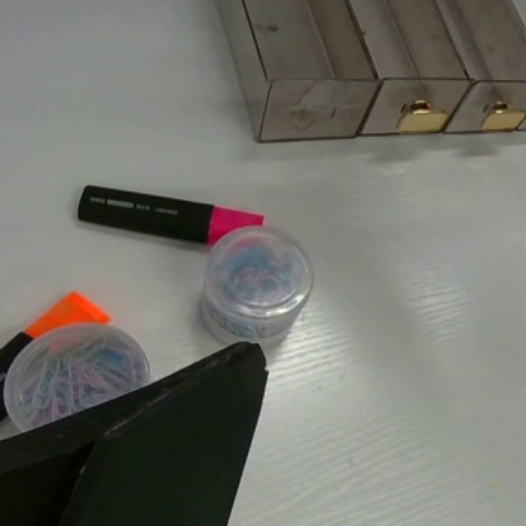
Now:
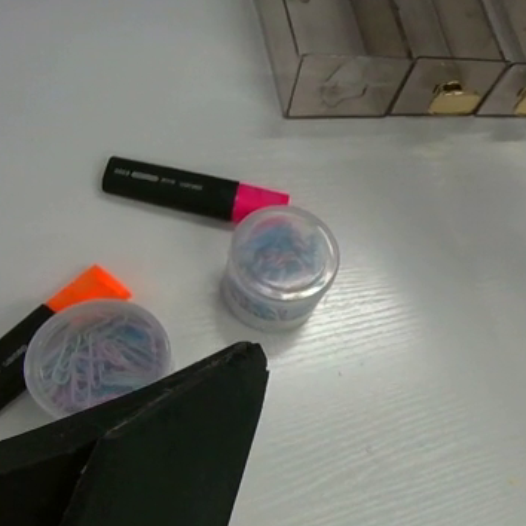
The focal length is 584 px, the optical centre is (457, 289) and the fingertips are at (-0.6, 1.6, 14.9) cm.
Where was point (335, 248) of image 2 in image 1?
[309, 266]
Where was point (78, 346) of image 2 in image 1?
[57, 371]
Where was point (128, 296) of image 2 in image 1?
[107, 320]
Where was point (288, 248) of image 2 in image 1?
[264, 267]
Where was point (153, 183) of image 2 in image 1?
[129, 210]
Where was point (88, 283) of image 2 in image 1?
[66, 309]
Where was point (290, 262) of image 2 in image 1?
[266, 280]
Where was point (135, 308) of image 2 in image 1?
[115, 331]
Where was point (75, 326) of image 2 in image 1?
[53, 351]
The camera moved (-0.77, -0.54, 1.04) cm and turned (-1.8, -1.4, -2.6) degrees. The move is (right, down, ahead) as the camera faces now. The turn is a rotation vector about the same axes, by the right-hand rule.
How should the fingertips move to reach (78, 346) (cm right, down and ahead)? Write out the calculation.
In image 1: (57, 371)
Lens distortion: too large to triangulate
Depth ≈ 26.6 cm
Right of the camera ≈ -17.5 cm
Down from the camera ≈ 2.6 cm
Offset = (right, down, depth) − fingertips = (-17.5, 2.6, 26.6) − (-0.6, 1.6, 14.9) = (-16.9, 1.0, 11.7) cm
If I closed now, would that point be between the fingertips? no
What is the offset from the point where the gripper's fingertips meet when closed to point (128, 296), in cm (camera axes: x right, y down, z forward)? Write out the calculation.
In image 1: (107, 320)
Lens distortion: small
With the camera's turn undone = (107, 320) rotated by (1.8, 1.4, 2.6) degrees = (126, 286)
Shift in y = 286 − 296 = -10 px
Pixels from centre = 286 − 289 = -3 px
Depth = (focal length × move down − pixels from centre × move ahead) ÷ shift = (584 × (-0.54) − (-3) × 1.04) ÷ (-10) = (-315.36 − (-3.12)) ÷ (-10) = -312.24 ÷ (-10) = 31.2 cm
Right of the camera ≈ -17.8 cm
Down from the camera ≈ 0.4 cm
Offset = (right, down, depth) − fingertips = (-17.8, 0.4, 31.2) − (-0.6, 1.6, 14.9) = (-17.2, -1.2, 16.3) cm
If I closed now, would that point be between the fingertips? no
